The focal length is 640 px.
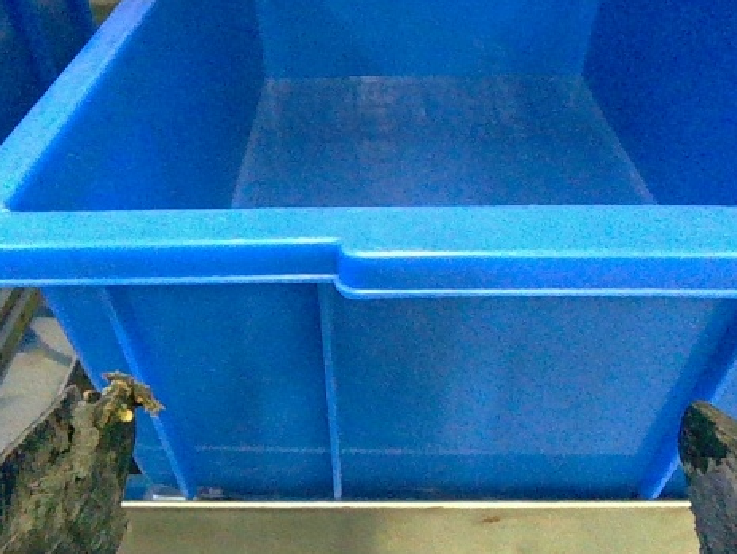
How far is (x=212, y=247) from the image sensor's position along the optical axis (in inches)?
6.60

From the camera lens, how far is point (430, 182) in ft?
1.64

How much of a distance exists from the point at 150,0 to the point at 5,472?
0.29m

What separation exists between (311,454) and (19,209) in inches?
5.63

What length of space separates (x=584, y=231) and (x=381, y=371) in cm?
8.4

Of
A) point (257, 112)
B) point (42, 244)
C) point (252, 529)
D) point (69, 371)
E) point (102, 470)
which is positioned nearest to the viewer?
point (102, 470)

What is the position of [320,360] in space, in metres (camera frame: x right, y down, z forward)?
(-0.016, 0.028, 0.213)

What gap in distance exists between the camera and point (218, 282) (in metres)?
0.18

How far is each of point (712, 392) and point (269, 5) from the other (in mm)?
535

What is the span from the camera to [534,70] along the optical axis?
63.3 cm

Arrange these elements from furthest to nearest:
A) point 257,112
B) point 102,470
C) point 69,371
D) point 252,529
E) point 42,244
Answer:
point 257,112 > point 69,371 > point 252,529 > point 42,244 > point 102,470

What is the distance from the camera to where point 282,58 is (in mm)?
634

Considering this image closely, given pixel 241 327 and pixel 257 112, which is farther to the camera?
pixel 257 112

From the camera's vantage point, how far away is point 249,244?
0.17 metres

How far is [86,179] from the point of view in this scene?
23.5 centimetres

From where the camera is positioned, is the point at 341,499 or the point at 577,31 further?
the point at 577,31

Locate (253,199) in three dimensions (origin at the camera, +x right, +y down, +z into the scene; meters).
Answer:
(-0.088, -0.059, 0.482)

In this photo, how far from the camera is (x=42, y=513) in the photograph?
0.246ft

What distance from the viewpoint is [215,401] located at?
235 mm

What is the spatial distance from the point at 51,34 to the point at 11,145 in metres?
0.37

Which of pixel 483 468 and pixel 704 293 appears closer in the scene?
pixel 704 293

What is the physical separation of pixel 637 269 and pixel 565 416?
88 millimetres

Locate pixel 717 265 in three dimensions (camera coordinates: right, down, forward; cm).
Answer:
(9.0, -0.3, 16.5)
